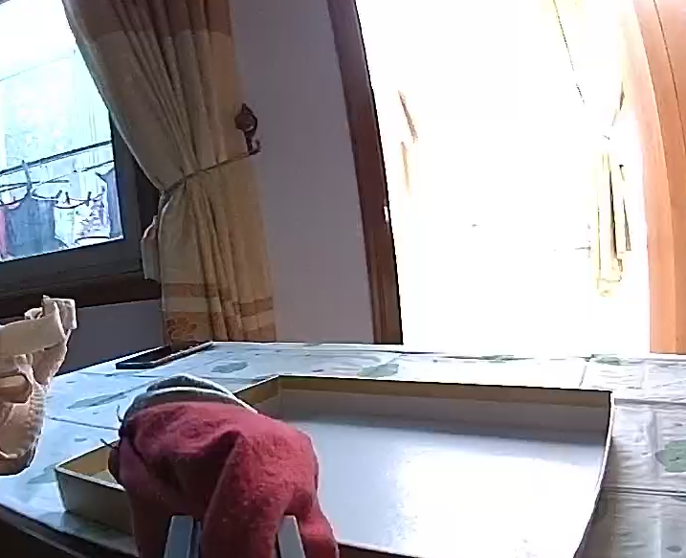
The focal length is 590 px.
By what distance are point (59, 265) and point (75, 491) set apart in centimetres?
120.5

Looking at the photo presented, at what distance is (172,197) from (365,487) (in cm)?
102.7

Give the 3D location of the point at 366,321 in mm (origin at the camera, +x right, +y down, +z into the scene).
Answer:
(51, 88, 1247)

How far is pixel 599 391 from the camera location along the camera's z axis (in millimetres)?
340

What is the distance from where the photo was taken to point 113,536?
23.4cm

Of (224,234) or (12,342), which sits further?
(224,234)

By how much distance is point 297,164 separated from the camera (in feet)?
4.098

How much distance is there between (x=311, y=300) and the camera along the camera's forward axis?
1257 mm

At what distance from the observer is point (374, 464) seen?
31.6cm

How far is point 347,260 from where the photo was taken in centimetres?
124.8

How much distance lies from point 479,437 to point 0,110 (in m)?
1.590

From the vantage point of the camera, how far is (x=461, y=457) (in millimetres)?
317

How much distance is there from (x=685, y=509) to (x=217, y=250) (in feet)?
3.456

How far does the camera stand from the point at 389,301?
1.248 metres

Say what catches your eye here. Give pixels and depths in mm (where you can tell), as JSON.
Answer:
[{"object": "shallow cardboard tray", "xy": [410, 488], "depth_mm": 279}, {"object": "dark phone", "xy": [162, 356]}]

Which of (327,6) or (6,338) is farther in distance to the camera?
(327,6)

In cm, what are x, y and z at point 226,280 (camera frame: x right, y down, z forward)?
(-23.6, 0.3, 118.0)

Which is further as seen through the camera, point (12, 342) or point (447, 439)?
point (447, 439)
